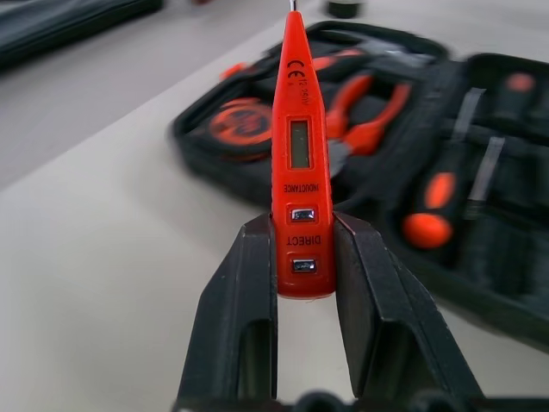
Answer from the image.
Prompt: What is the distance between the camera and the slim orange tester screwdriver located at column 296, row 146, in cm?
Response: 9.8 centimeters

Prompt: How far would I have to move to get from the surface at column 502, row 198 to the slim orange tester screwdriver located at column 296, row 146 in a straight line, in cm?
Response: 15.6 centimeters

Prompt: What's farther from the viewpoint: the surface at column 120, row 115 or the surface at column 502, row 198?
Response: the surface at column 120, row 115

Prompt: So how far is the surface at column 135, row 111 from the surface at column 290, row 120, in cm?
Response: 21.8 centimeters

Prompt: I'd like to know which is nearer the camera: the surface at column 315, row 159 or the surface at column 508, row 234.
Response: the surface at column 315, row 159

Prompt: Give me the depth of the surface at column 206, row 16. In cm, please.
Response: 42.2 centimeters

